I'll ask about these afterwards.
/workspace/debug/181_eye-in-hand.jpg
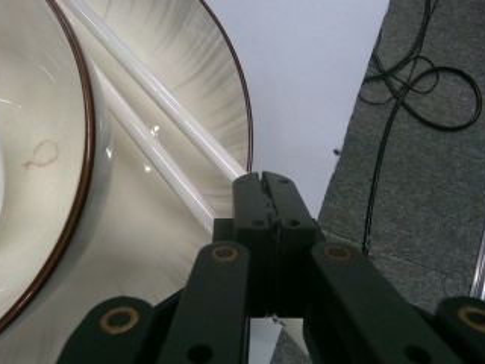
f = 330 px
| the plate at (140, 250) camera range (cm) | 13.1 |
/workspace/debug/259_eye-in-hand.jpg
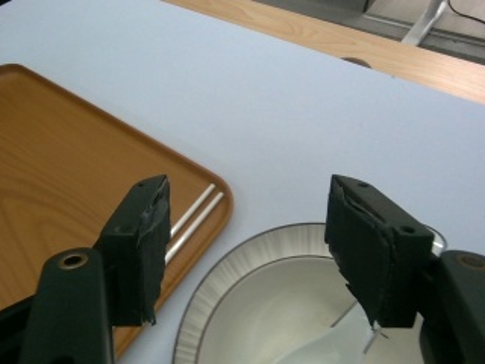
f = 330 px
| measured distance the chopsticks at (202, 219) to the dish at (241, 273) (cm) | 6.2 |
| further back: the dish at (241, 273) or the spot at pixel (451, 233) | spot at pixel (451, 233) |
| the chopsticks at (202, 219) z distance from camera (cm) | 26.9 |
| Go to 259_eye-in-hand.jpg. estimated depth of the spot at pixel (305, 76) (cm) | 37.9 |
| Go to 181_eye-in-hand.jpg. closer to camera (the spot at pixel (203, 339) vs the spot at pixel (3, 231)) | spot at pixel (203, 339) |
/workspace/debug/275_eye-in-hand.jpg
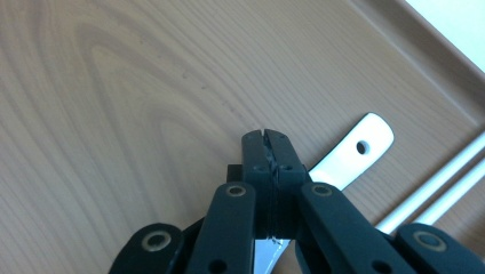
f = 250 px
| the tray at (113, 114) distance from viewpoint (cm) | 12.3 |
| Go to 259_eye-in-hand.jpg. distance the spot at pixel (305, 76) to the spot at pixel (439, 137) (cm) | 15.0 |
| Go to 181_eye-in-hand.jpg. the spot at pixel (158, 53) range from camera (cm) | 14.4 |
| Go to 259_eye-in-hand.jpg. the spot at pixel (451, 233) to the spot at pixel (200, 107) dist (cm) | 25.6 |
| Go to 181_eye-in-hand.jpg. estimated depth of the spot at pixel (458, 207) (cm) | 91.4 |
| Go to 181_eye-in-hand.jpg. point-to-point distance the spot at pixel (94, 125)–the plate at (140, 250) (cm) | 7.1 |
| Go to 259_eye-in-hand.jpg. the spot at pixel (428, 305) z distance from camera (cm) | 7.1 |
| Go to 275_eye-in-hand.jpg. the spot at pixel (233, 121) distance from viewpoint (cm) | 12.0 |
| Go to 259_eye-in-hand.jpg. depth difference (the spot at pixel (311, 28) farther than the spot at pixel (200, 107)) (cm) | 11.5 |
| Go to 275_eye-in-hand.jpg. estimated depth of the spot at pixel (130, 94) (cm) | 12.5 |
